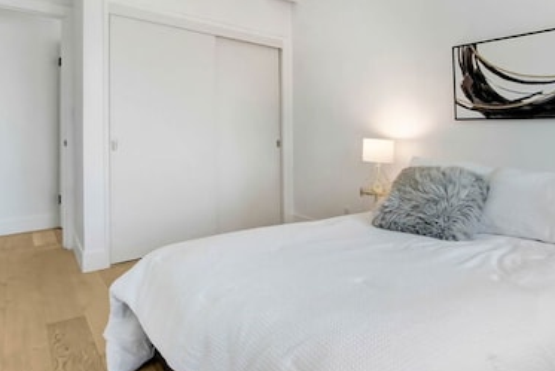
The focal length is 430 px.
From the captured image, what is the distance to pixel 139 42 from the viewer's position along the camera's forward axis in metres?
3.36

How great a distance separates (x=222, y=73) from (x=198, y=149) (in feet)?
2.37

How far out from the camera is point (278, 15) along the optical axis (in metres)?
4.04

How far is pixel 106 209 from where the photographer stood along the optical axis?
3272 mm

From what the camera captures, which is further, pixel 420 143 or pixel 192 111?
pixel 192 111

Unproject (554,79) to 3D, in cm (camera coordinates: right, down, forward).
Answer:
(145, -55, 212)

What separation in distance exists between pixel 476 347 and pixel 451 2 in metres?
2.39

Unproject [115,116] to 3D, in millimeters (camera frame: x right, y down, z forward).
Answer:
(-1210, -521, 3304)

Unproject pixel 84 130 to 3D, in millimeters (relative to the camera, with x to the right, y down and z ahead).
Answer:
(-1371, -399, 3154)

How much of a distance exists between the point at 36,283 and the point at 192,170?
4.57ft

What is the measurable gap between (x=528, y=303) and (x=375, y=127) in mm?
2299

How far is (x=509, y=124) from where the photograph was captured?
2375mm

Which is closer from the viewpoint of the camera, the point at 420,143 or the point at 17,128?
the point at 420,143

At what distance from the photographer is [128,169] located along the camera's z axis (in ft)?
11.1

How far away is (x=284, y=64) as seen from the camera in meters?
4.15

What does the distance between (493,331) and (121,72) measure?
3.09 meters

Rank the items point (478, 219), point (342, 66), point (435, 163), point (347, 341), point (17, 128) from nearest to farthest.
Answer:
point (347, 341) → point (478, 219) → point (435, 163) → point (342, 66) → point (17, 128)

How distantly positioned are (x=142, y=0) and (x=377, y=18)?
179 centimetres

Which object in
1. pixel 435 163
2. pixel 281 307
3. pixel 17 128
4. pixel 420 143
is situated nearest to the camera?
pixel 281 307

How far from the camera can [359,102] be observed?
11.4 feet

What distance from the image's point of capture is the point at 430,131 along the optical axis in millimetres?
2846

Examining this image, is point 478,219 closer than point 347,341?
No

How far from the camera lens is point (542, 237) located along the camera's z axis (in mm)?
1780
